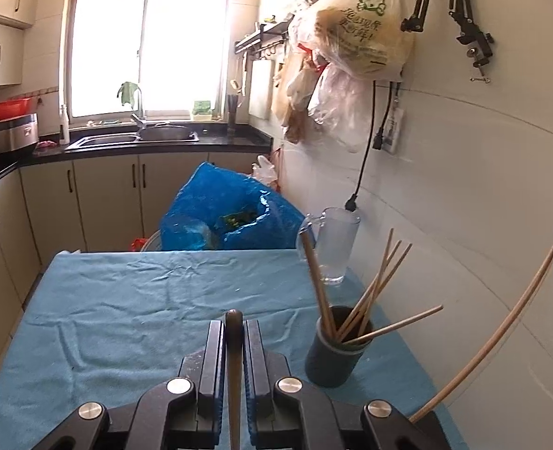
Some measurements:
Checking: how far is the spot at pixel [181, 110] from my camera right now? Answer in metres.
1.873
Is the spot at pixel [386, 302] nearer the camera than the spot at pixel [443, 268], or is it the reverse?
spot at pixel [443, 268]
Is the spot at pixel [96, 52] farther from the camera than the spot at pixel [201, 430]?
yep
